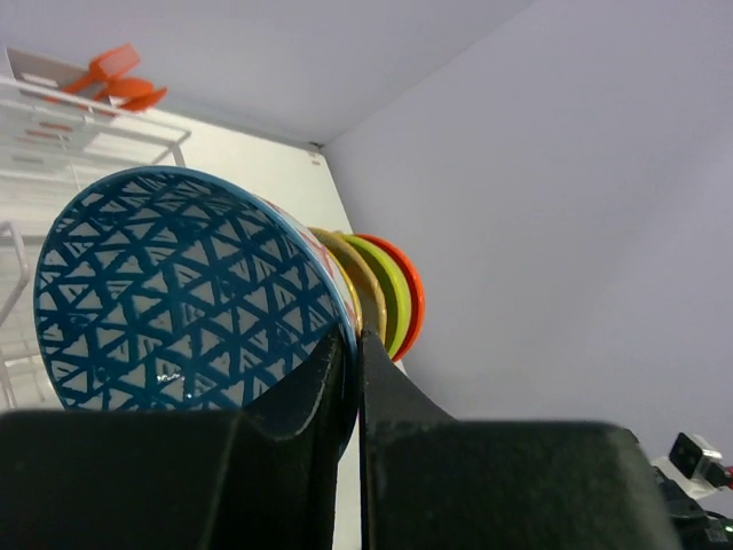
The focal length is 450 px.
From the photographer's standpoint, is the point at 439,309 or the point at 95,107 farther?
the point at 439,309

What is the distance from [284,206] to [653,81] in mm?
672

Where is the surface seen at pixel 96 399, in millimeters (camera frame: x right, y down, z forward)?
(-107, 47, 171)

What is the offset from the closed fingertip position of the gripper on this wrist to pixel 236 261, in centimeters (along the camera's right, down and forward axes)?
(-4.6, -3.1, 2.7)

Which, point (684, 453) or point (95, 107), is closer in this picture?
point (95, 107)

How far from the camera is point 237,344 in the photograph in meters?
0.19

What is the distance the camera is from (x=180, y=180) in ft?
0.47

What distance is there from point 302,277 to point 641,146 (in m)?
0.81

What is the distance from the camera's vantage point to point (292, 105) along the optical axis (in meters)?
0.83

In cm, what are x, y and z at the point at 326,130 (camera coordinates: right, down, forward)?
(-10.2, -32.5, 97.7)

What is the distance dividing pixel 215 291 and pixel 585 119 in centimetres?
81.8

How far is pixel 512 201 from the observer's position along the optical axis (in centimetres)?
87.2

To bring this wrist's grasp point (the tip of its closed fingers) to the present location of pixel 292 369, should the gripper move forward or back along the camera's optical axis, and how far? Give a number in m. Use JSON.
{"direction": "back", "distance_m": 0.043}

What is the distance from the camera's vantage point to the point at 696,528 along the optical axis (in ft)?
1.47

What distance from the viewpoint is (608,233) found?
797 mm

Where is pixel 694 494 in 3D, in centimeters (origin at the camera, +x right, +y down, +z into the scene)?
(36.0, 24.2, 49.5)

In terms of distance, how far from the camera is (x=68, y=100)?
381mm

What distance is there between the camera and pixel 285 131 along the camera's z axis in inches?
35.69

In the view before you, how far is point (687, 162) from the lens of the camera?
2.408 feet

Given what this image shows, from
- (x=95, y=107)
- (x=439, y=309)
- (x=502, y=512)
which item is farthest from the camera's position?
(x=439, y=309)

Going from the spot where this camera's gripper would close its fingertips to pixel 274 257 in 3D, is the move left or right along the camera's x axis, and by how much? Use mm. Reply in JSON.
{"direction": "left", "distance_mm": 29}

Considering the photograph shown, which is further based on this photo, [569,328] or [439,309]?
[439,309]

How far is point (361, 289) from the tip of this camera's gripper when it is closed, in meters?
0.13

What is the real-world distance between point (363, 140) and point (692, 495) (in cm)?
84.8

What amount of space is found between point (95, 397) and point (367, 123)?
0.92 meters

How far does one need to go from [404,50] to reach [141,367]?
0.78m

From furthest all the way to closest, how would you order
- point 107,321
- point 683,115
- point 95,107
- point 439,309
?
point 439,309
point 683,115
point 95,107
point 107,321
